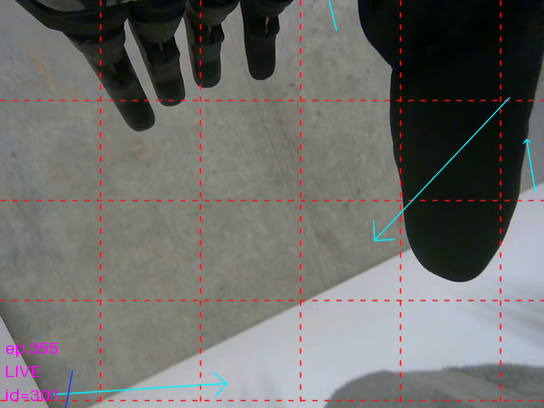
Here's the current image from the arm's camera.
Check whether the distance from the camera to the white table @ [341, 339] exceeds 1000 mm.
no

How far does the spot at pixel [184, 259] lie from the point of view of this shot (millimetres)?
The spot at pixel [184, 259] sits about 641 mm away.

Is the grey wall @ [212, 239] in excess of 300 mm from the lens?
yes

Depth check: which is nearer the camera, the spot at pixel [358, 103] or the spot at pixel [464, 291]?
It looks like the spot at pixel [464, 291] is nearer.

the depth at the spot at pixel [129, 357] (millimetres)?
Looks like 625 mm.

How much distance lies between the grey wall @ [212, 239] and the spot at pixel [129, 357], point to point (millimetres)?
~270 mm

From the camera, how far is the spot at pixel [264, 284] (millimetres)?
Approximately 681 mm.

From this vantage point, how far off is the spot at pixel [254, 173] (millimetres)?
Somewhere near 667 mm.

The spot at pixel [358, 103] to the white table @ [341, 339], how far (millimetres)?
roughly 476 mm

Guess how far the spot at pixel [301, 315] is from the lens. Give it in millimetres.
643 mm, roughly.

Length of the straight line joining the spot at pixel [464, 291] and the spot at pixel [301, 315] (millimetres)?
286 mm or so.

